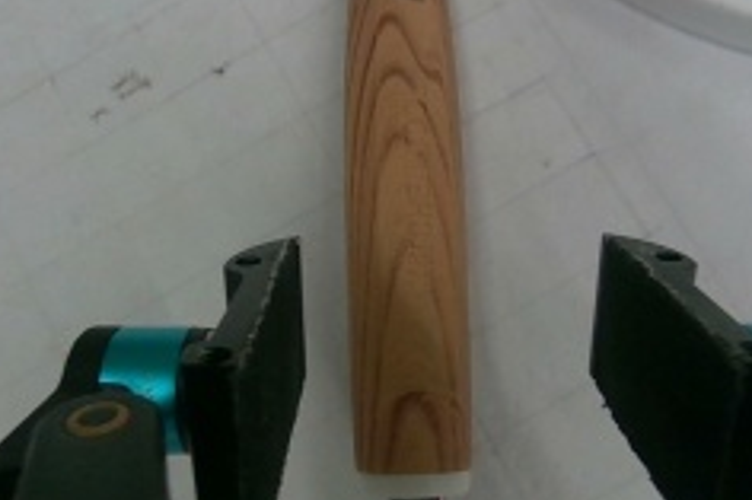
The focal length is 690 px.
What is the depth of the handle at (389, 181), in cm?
12.3
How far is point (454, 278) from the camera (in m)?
0.12
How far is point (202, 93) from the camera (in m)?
0.15
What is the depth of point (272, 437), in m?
0.08
